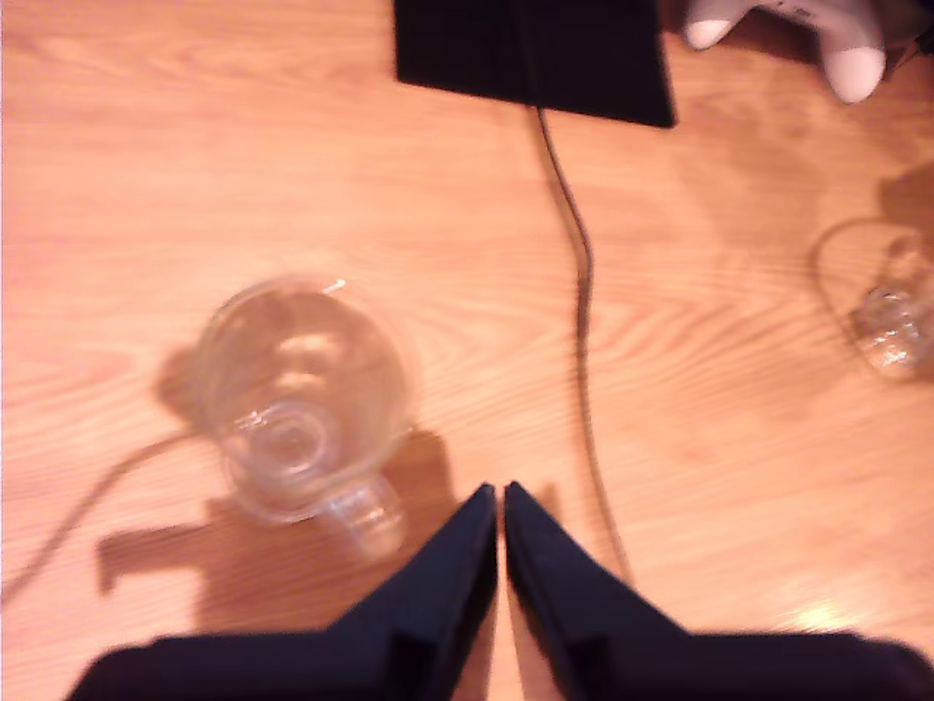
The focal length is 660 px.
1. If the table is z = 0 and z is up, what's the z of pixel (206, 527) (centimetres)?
0.0 centimeters
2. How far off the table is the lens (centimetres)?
29.8 centimeters
